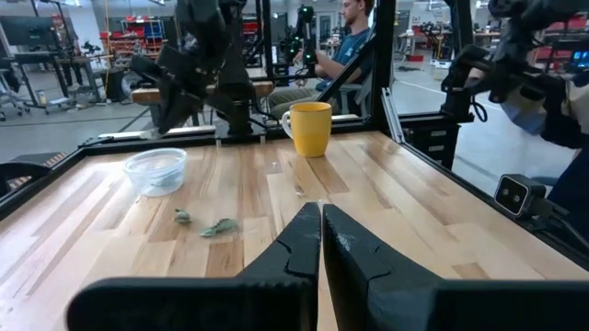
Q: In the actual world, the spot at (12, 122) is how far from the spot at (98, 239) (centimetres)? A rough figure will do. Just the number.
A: 505
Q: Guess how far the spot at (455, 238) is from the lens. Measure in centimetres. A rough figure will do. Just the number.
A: 37
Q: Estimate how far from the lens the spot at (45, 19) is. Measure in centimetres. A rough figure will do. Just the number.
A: 393
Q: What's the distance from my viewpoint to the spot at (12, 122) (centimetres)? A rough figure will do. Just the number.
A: 394
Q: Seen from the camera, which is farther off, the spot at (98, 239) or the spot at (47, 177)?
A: spot at (47, 177)
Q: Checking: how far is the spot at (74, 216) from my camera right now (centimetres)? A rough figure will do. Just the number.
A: 45
